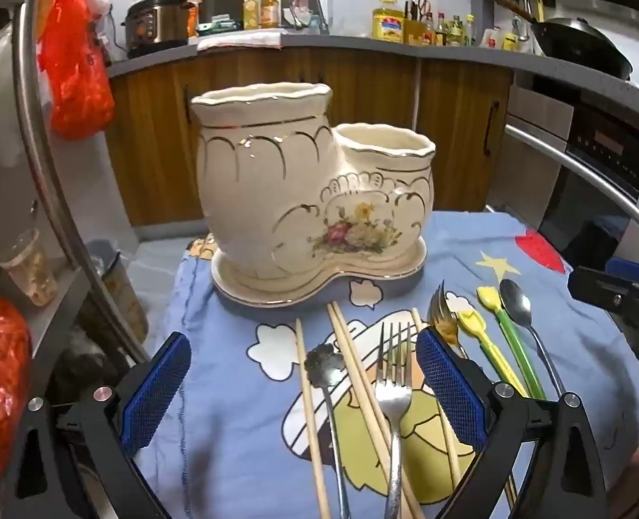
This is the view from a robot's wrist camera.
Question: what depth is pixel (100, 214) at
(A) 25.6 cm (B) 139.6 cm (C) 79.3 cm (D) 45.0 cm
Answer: C

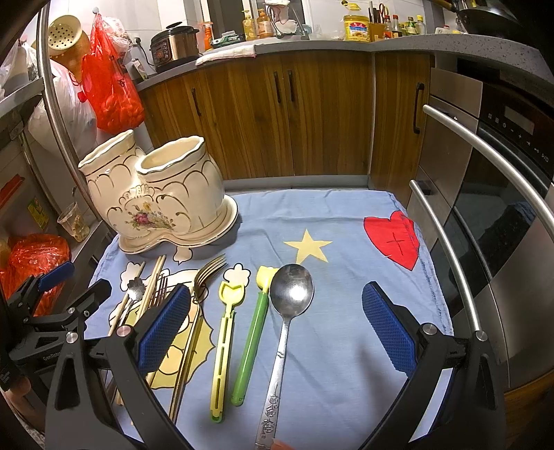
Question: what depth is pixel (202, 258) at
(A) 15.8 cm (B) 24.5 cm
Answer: B

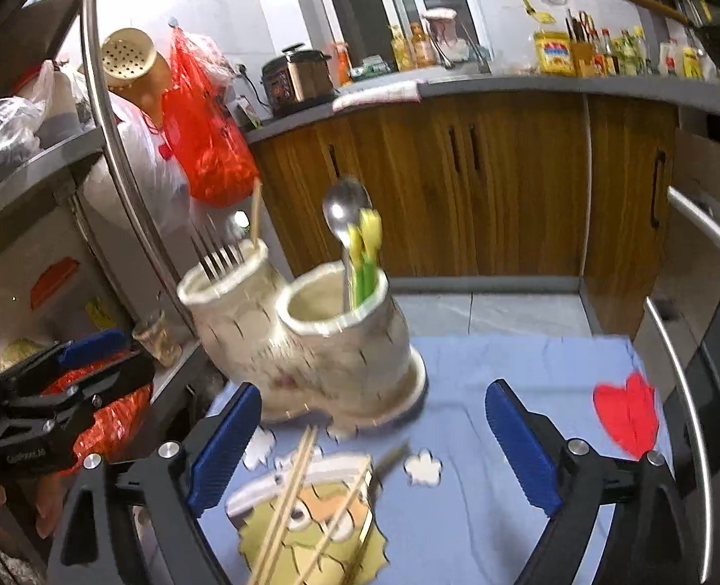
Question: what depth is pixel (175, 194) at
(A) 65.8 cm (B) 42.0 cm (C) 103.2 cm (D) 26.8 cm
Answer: A

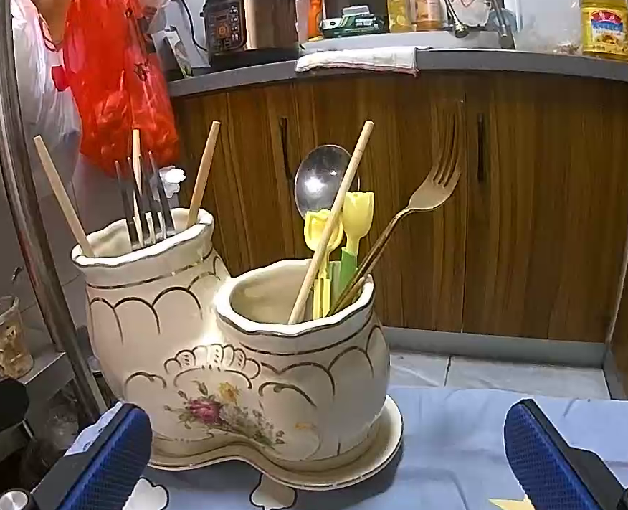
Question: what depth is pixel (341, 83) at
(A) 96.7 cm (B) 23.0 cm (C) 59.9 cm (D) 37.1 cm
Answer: A

